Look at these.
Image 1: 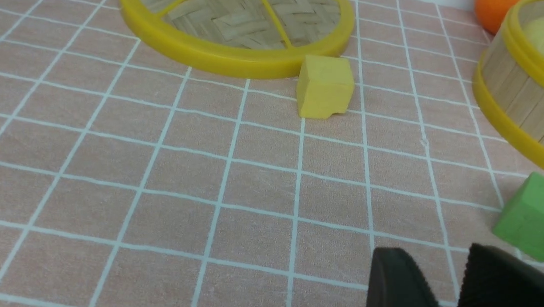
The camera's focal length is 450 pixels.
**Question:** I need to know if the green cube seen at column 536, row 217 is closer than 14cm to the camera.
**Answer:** no

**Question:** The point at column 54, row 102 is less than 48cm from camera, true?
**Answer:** yes

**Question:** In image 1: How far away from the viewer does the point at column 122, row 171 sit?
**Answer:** ~27.6cm

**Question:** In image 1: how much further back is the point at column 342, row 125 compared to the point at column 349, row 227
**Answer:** ~7.0cm

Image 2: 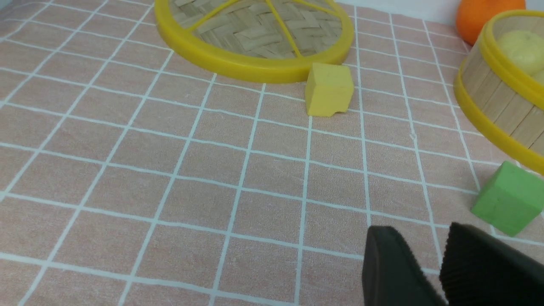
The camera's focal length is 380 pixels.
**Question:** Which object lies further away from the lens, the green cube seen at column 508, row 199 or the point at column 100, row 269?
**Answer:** the green cube seen at column 508, row 199

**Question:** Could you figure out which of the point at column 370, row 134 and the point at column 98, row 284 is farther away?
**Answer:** the point at column 370, row 134

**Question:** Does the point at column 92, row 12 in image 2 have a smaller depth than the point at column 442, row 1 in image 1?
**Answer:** yes

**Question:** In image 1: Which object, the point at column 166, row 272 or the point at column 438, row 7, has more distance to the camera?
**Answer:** the point at column 438, row 7

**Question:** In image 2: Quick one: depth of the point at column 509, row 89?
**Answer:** ~33.7cm

